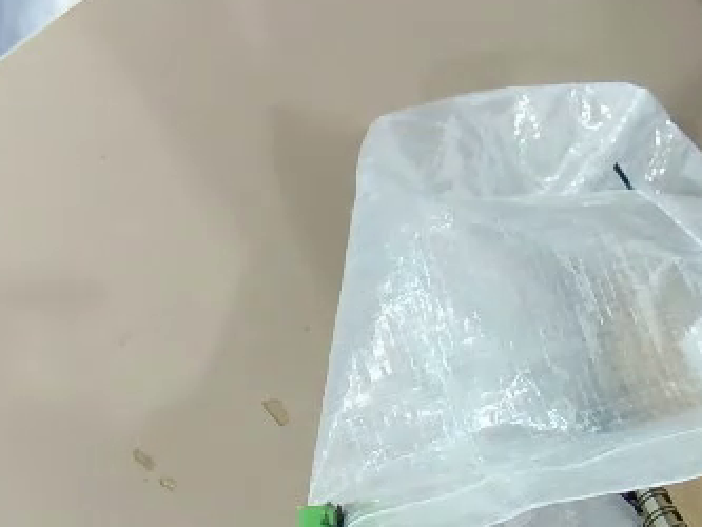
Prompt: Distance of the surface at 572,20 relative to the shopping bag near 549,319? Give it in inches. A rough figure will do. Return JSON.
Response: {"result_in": 8}

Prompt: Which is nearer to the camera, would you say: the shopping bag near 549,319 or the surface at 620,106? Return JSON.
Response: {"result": "shopping bag near 549,319"}

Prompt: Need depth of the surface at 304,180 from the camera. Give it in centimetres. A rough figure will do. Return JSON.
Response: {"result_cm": 32}

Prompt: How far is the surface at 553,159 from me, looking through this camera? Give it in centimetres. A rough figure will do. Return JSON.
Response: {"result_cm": 29}

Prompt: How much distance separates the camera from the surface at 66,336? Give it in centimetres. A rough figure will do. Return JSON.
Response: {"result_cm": 30}

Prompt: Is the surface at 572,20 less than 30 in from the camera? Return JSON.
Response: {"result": true}

